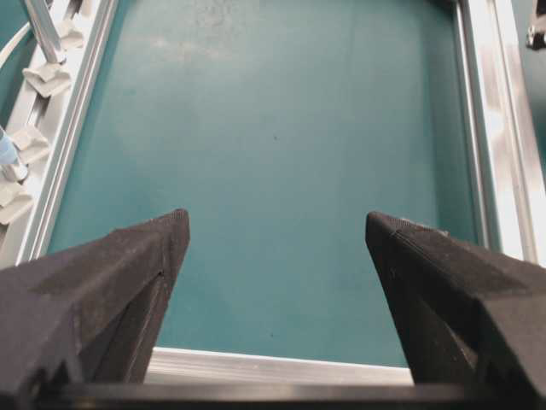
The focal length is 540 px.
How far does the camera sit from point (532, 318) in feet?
0.288

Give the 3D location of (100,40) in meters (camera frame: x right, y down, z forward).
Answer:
(-0.108, -0.107, 0.357)

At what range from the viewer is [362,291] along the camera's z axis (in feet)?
0.979

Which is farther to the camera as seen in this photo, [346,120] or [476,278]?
[346,120]

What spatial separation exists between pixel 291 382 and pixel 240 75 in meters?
0.207

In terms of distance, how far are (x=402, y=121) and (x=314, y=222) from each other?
96 millimetres

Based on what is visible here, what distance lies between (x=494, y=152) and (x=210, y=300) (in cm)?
18.8

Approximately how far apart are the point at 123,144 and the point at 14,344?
10.08 inches

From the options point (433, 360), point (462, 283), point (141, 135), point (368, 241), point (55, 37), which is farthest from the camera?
point (141, 135)

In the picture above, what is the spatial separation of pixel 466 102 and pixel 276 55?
131 mm

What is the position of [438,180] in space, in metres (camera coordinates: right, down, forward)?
(0.108, -0.013, 0.334)

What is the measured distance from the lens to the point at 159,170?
328 millimetres

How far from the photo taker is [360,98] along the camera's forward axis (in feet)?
1.186

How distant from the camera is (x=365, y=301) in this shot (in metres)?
0.296

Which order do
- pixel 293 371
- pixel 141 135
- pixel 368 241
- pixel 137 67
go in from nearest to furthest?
pixel 368 241 < pixel 293 371 < pixel 141 135 < pixel 137 67

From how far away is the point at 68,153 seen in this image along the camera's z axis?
1.034 ft

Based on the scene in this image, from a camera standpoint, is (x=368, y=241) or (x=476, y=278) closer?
(x=476, y=278)

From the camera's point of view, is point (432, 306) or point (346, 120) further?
point (346, 120)

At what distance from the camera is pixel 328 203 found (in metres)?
0.323

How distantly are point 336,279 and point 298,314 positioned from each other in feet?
0.098

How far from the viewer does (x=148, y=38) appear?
1.236ft

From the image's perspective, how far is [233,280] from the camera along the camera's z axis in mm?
298

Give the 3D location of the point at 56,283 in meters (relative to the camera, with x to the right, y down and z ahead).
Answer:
(-0.039, 0.015, 0.103)
